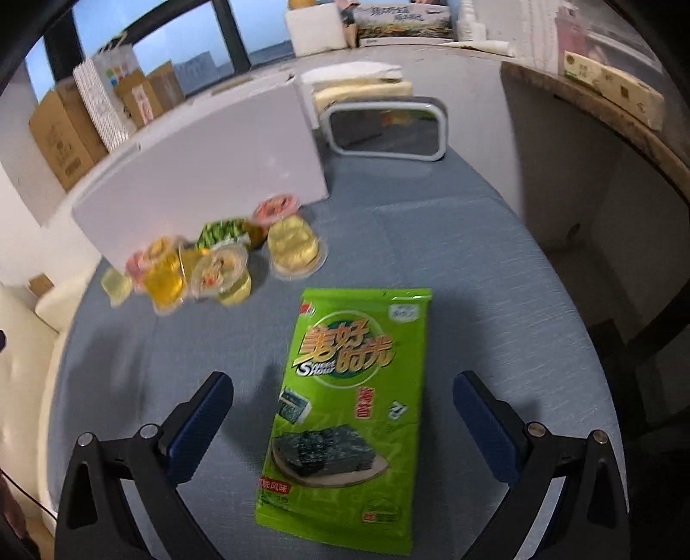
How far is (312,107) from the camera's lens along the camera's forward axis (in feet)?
0.92

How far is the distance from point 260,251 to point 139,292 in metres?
0.15

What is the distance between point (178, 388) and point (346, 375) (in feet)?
0.41

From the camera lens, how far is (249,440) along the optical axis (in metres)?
0.13

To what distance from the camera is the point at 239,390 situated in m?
0.15

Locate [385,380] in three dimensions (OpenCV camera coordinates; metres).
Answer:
(0.022, 0.040, 0.123)

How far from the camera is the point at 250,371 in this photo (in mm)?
156

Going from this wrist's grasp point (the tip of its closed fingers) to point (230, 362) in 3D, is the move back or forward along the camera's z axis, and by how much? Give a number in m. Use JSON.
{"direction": "forward", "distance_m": 0.033}

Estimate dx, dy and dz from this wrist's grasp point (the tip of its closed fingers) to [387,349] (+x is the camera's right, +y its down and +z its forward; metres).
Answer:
(0.023, -0.011, 0.002)

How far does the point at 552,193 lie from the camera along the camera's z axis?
1.961ft

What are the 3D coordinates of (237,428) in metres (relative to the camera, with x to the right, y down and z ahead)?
(-0.061, 0.078, 0.136)

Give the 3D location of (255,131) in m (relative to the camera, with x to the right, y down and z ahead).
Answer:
(-0.067, -0.132, 0.172)

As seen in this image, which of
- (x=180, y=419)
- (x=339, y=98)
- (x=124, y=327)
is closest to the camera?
(x=180, y=419)

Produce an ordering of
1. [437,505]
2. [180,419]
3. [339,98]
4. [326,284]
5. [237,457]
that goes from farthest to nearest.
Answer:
[339,98]
[326,284]
[237,457]
[437,505]
[180,419]

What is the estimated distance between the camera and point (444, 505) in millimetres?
93

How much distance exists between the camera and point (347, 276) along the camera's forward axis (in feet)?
0.60

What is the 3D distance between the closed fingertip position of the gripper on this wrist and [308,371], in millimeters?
18

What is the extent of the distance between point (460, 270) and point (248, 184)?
0.19 metres

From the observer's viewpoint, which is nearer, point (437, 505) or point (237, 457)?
point (437, 505)

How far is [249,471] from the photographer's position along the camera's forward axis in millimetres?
120

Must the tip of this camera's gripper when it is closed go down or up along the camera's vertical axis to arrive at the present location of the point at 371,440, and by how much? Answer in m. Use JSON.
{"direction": "down", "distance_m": 0.028}

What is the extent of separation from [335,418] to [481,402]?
67 mm

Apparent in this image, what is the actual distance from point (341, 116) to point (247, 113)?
129mm

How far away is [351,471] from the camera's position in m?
0.10

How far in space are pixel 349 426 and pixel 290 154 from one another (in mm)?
204

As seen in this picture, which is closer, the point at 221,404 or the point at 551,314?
the point at 221,404

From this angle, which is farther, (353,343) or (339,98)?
(339,98)
